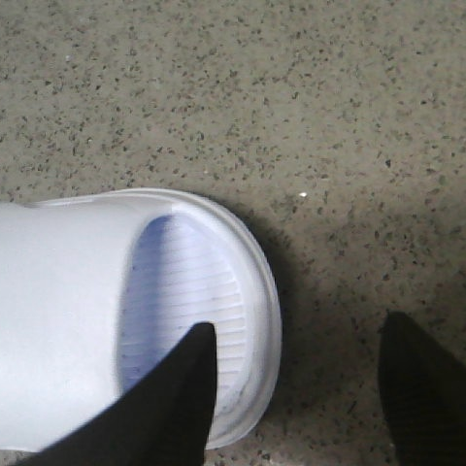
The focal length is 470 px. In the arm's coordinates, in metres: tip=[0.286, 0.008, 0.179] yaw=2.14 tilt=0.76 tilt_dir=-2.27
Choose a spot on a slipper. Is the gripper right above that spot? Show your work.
Slipper: pixel (98, 281)
Spot straight below the gripper: (348, 366)
Gap right in the picture ~ -0.073 m
Gap up in the picture ~ 0.028 m
Picture right, in the arm's axes = (cos(yaw), sin(yaw)) = (cos(2.14), sin(2.14)) = (-0.539, 0.842)
Picture up, in the arm's axes = (-sin(yaw), cos(yaw)) = (-0.842, -0.539)
Move = gap right * picture right + gap up * picture up = -0.073 * (-0.539, 0.842) + 0.028 * (-0.842, -0.539) = (0.016, -0.077) m
Goal = tip + move = (0.286, 0.008) + (0.016, -0.077) = (0.302, -0.069) m
Length of the move = sqrt(0.016**2 + (-0.077)**2) = 0.079 m
Lined up (within 0.02 m)? 0.079 >= 0.02, so no
